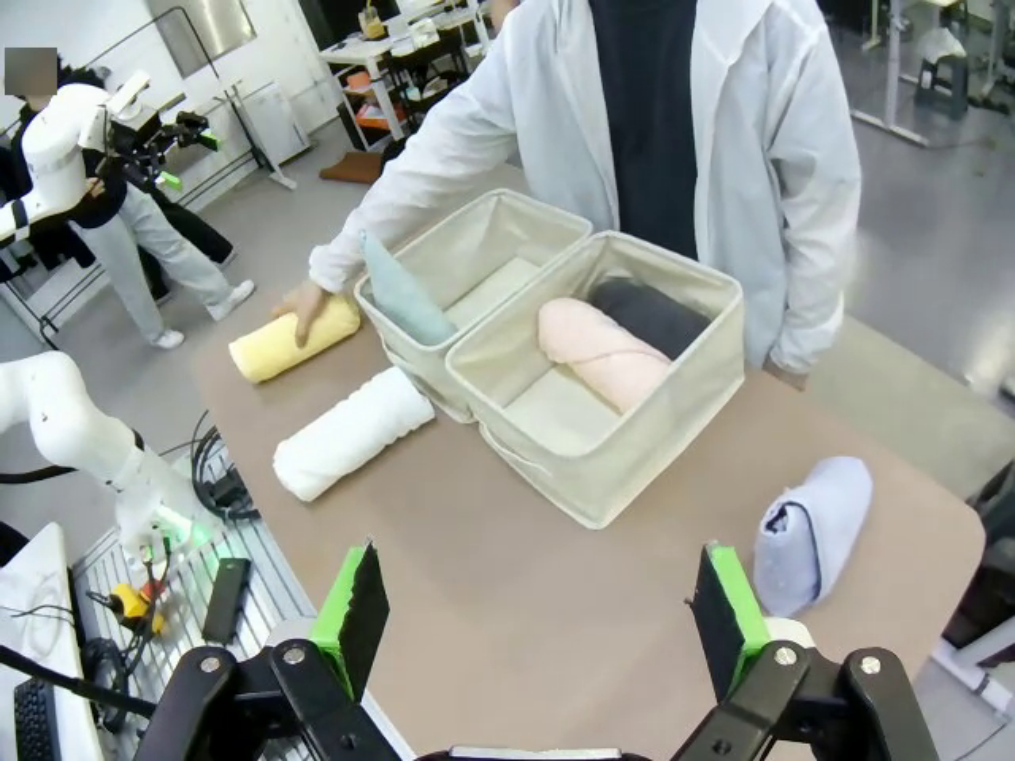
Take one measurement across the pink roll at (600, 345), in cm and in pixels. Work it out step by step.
Real size ~ 7.3 cm
Opposite edges: (578, 374), (616, 325)
Size in pixels = sqrt((616 - 578)**2 + (374 - 325)**2) = 62 px
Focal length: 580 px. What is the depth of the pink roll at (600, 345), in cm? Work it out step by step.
Depth = focal length * real size / size in pixels = 580 * 7.3 / 62 = 68.3 cm
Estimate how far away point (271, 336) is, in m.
0.867
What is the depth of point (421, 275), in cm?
82.8
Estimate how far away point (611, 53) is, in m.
0.562
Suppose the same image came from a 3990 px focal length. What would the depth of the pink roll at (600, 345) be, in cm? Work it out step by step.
Depth = focal length * real size / size in pixels = 3990 * 7.3 / 62 = 469.8 cm
